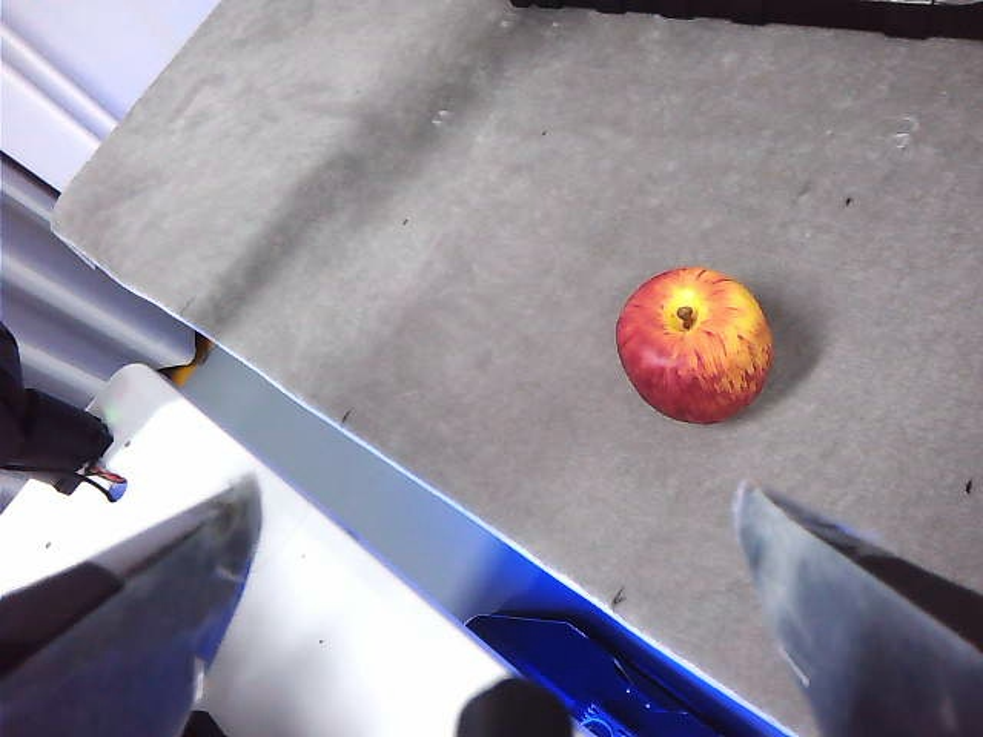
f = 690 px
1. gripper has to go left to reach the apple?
no
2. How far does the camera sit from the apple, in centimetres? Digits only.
31.3
